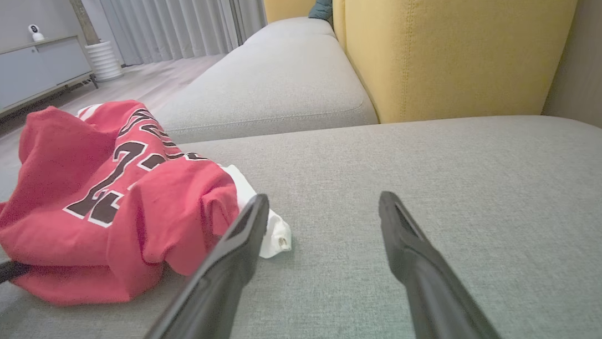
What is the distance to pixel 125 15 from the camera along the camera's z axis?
3.414 m

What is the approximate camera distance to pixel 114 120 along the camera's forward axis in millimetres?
326

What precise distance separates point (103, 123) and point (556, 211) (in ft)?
1.527

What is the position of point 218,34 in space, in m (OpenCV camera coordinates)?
(-1.012, -1.662, 3.483)

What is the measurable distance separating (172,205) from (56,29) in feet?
12.106

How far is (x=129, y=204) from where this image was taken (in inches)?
7.24

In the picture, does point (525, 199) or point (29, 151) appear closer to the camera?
point (525, 199)

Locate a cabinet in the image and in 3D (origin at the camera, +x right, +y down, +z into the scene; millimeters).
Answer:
[20, 74], at (-2054, -700, 2054)

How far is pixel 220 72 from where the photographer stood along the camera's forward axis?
0.903m

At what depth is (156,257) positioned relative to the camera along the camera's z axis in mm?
174

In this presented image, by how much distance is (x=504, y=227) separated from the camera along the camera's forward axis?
205 mm

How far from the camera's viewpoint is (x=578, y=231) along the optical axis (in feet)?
0.631

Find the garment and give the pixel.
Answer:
(103, 196)

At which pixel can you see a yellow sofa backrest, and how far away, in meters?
[452, 30], 0.434 meters

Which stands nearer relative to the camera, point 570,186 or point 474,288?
point 474,288

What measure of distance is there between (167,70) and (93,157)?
328.0 cm

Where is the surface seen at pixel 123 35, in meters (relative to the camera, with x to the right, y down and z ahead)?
(-2.205, -1.668, 3.531)

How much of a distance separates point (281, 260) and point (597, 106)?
0.557 metres

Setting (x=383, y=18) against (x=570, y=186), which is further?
(x=383, y=18)

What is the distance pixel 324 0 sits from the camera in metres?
2.113
